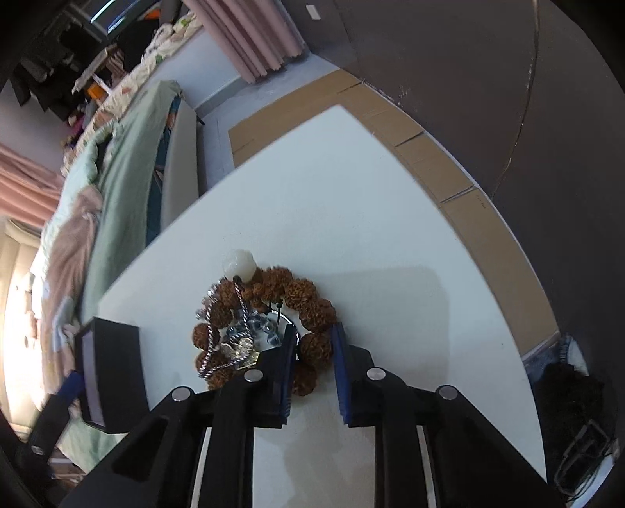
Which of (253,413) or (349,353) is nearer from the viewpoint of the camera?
(253,413)

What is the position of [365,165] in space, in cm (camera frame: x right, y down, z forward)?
(3.6, -7.0, 15.0)

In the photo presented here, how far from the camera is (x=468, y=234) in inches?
19.72

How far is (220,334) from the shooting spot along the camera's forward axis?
14.4 cm

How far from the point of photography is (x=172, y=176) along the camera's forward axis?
0.665m

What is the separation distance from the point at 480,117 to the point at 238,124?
43.21 inches

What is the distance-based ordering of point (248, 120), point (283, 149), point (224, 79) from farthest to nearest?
point (224, 79)
point (248, 120)
point (283, 149)

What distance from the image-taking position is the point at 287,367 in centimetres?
8.3

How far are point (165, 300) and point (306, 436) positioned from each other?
0.567 ft

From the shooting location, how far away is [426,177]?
584 mm

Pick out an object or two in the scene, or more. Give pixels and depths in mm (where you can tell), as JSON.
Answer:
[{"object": "silver chain", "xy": [244, 313]}, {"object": "white bead", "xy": [239, 265], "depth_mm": 120}, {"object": "white table", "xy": [352, 219], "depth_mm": 144}, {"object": "brown bead bracelet", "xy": [309, 297]}]

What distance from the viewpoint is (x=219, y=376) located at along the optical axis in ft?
0.416

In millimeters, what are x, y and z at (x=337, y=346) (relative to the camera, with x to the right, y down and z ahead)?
(11, 34, 101)

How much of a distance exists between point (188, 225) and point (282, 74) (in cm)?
141.9

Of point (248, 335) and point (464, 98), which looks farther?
point (464, 98)

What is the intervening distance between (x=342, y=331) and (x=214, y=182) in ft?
3.370

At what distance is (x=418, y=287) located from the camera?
0.117 meters

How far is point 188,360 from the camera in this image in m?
0.167
